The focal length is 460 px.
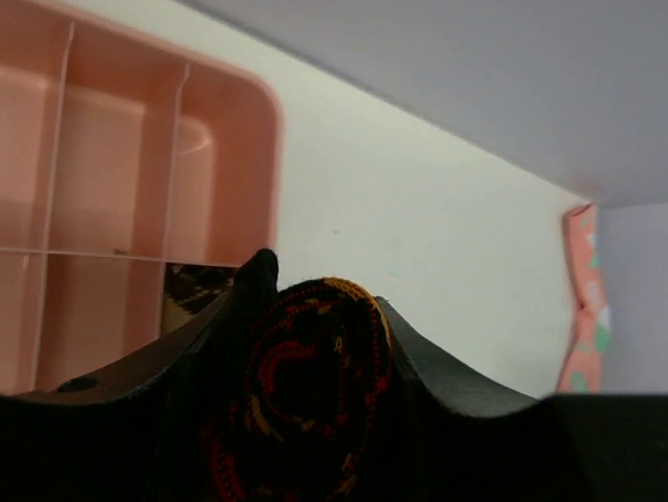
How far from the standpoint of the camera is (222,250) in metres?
0.316

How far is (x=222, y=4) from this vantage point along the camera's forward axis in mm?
329

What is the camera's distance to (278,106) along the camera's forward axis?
0.289m

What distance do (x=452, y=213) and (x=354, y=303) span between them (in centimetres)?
45.7

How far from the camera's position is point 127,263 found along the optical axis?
301 mm

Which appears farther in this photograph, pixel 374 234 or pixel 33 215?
pixel 374 234

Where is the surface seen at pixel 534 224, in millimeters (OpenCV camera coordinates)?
(295, -38, 670)

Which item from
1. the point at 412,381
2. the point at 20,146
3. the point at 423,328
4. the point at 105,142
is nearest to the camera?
the point at 412,381

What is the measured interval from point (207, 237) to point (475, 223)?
363 millimetres

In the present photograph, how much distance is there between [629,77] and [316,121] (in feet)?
0.853

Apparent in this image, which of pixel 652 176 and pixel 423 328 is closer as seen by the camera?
pixel 423 328

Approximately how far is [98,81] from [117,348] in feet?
0.555

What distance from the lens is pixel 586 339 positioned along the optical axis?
75.4 centimetres

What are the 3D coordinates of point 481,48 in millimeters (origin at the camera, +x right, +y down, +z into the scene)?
(114, -157, 352)

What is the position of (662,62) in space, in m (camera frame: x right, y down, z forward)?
(0.247, -0.142, 0.343)

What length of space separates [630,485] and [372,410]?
66mm

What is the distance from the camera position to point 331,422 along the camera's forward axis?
0.094m

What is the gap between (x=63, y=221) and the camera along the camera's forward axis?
0.280 m

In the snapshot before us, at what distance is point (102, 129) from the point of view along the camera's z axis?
29.3 cm

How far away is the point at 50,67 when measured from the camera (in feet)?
0.838

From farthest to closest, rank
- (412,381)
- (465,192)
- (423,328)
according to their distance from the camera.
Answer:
(465,192) → (423,328) → (412,381)

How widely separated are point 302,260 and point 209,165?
0.379 ft

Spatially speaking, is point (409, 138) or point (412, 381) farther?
point (409, 138)
